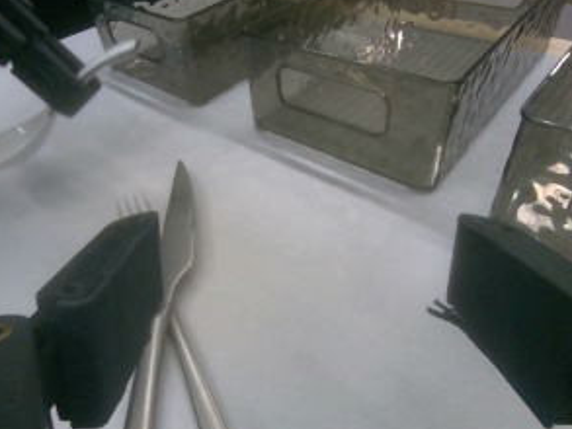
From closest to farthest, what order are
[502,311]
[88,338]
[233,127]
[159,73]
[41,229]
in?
[88,338] → [502,311] → [41,229] → [233,127] → [159,73]

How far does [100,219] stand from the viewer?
0.895ft

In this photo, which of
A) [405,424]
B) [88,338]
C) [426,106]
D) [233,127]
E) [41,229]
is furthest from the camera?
[233,127]

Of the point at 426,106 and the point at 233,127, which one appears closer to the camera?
the point at 426,106

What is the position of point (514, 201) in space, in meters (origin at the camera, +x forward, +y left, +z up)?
(0.221, -0.116, 0.007)

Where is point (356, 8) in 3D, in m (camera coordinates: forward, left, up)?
(0.390, -0.064, 0.190)

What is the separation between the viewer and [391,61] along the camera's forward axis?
0.41 meters

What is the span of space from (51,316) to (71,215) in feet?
0.80

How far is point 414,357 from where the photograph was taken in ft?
0.65

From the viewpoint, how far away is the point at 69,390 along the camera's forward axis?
6.5 cm

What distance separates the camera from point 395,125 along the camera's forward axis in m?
0.25

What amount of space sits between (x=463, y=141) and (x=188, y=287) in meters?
0.20

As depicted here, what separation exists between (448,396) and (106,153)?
28.4 centimetres

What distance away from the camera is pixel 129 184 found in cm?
29.8

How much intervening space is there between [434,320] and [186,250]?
0.13 meters

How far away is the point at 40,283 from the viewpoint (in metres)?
0.24

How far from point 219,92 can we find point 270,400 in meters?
0.28

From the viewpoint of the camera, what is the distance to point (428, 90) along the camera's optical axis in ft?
0.74

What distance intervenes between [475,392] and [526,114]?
0.12 m

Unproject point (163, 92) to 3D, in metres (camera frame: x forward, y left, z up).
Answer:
(0.391, 0.116, 0.114)

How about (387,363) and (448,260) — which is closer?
(387,363)

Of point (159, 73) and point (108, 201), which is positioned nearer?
point (108, 201)

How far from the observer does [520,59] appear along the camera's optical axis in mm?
324
